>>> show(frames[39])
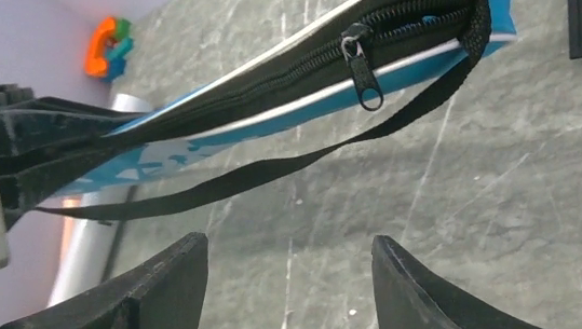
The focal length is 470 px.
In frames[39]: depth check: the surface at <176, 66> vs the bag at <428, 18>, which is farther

The surface at <176, 66>

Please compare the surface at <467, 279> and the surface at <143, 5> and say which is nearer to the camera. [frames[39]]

The surface at <467, 279>

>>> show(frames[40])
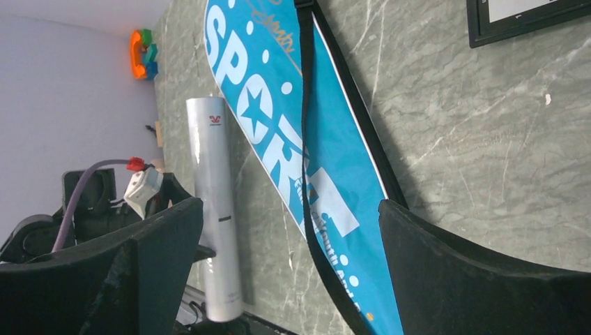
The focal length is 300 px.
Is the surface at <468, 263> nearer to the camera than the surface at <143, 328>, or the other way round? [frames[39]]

The surface at <143, 328>

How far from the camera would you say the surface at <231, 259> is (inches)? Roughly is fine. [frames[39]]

23 inches

